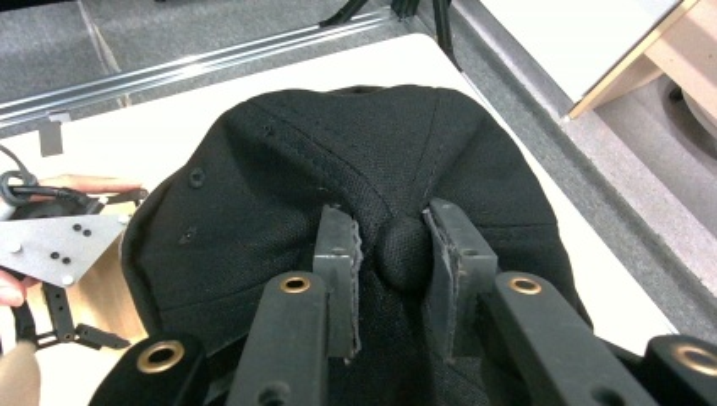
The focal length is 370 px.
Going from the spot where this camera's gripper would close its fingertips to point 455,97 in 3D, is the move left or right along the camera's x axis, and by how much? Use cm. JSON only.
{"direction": "right", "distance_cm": 2.6}

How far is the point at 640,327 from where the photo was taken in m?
0.416

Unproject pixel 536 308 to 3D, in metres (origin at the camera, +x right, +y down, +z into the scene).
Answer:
(0.032, 0.018, 0.064)

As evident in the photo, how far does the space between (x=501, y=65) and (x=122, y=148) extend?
1506 mm

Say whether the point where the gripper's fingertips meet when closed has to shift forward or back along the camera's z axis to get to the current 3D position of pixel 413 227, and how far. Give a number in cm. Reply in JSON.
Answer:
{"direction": "back", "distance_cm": 1.8}

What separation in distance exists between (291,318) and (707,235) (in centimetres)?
173.1

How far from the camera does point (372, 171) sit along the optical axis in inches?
4.11

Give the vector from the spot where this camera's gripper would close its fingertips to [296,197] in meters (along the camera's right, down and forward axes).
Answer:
(-0.028, -0.010, 0.003)

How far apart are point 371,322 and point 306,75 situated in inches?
18.28

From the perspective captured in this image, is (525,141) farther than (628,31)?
Yes

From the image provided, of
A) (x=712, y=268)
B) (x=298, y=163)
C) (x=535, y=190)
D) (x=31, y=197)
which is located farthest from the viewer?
(x=712, y=268)

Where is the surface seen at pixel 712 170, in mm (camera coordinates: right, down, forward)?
(1386, -132, 1421)

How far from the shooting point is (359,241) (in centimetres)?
9.2

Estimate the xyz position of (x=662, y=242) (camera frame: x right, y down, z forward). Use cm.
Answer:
(103.9, 13.2, 124.0)

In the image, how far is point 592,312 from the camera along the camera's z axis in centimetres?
41.4

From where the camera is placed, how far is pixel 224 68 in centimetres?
127.2

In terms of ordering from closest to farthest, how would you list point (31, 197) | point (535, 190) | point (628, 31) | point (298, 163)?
point (298, 163), point (535, 190), point (31, 197), point (628, 31)

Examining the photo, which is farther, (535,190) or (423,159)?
(535,190)

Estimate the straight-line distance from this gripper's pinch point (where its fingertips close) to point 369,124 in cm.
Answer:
3.4

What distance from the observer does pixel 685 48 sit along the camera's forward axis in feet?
3.428

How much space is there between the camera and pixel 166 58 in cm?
124.6

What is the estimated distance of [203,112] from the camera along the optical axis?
44.8 centimetres

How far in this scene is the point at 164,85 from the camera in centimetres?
120.8

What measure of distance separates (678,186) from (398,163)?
1.720 meters

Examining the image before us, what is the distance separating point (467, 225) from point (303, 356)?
5.2 cm

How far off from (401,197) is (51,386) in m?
0.367

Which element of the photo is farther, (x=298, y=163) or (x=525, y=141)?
(x=525, y=141)
